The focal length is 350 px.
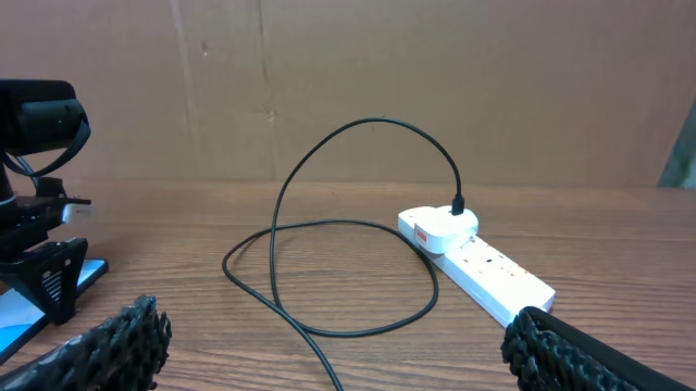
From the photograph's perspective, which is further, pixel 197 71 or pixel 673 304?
pixel 197 71

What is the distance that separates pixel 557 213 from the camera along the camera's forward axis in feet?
1.70

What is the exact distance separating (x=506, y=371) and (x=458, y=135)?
0.40m

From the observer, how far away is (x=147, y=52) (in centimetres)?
58.0

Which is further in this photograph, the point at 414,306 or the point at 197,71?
the point at 197,71

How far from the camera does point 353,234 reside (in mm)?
478

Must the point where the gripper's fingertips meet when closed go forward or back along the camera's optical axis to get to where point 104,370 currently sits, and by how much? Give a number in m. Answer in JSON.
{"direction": "back", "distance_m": 0.024}

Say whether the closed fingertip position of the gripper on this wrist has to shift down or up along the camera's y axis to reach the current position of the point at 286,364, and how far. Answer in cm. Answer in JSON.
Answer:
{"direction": "down", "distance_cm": 10.8}

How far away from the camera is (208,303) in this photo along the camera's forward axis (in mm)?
364

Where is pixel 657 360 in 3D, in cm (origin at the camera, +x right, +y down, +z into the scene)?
(26.0, 13.8, 29.2)

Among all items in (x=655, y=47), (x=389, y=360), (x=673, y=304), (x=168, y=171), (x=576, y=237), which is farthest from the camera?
(x=168, y=171)

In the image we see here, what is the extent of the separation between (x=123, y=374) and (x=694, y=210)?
719 millimetres

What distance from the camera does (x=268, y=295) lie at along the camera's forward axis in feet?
1.22

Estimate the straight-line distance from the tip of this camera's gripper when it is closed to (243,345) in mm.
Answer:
258

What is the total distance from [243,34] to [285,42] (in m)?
0.07

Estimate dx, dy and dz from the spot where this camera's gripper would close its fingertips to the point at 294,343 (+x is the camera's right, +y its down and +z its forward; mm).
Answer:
(-45, 99, 221)

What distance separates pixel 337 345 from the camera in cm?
31.2

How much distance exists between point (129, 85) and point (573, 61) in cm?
72.3

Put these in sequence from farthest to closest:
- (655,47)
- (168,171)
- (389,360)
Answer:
1. (168,171)
2. (655,47)
3. (389,360)

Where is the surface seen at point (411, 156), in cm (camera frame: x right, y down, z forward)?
(11.6, -6.5, 61.5)

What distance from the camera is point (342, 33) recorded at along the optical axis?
545 millimetres

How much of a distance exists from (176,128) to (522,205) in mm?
596

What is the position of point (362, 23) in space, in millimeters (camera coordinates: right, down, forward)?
(27, -261, 536)

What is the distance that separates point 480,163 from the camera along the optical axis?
61.0cm

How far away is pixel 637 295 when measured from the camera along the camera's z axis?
359 millimetres

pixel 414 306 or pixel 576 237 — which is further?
pixel 576 237

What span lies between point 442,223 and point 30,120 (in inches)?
15.91
